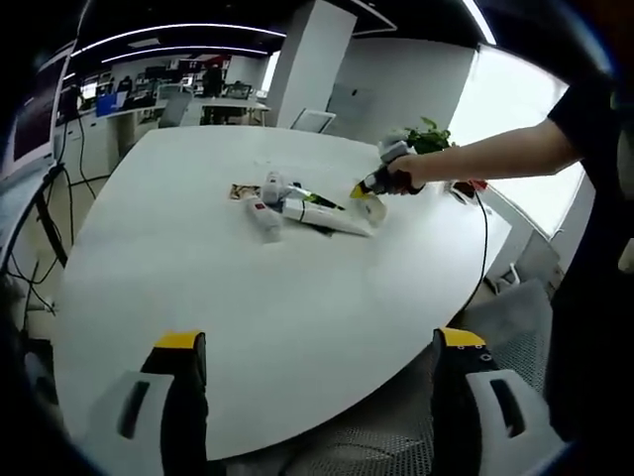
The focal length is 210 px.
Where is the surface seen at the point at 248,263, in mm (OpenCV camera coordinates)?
(-104, 37, 281)

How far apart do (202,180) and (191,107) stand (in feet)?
6.524

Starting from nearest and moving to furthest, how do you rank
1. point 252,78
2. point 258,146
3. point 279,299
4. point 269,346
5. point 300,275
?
point 269,346
point 279,299
point 300,275
point 258,146
point 252,78

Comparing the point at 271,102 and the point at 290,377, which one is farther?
the point at 271,102

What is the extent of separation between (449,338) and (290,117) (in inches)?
123.42

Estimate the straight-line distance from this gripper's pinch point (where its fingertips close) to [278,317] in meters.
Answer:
0.124

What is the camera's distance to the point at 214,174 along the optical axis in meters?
0.460

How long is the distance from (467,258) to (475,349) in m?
0.538

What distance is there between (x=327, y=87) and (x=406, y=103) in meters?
1.189

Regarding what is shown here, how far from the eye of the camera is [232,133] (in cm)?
80.2

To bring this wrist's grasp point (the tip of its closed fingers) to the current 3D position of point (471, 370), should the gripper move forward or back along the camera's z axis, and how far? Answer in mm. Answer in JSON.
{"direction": "back", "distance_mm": 67}

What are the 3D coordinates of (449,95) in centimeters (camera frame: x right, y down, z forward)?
(162.0, -179.5, 182.7)

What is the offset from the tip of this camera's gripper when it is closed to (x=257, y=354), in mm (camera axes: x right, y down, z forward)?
(-65, 72, 62)

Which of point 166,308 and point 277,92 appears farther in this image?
point 277,92

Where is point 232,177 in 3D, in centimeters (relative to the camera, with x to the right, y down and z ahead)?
(-22.0, -14.8, 46.8)

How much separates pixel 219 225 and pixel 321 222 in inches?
7.21

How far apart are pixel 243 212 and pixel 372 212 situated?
0.279 metres

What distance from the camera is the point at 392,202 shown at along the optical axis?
2.020 feet

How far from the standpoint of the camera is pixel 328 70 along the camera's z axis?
2353 millimetres

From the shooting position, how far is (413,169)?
0.371 meters

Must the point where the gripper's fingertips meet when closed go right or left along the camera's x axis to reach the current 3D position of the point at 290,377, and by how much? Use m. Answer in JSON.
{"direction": "left", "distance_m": 0.029}

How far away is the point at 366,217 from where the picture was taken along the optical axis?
484 mm

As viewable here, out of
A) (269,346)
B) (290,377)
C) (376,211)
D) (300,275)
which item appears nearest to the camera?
(290,377)

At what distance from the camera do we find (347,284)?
0.304 metres

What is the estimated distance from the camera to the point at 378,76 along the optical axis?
2.518 meters

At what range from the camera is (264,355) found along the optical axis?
0.189m

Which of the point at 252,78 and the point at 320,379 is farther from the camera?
the point at 252,78
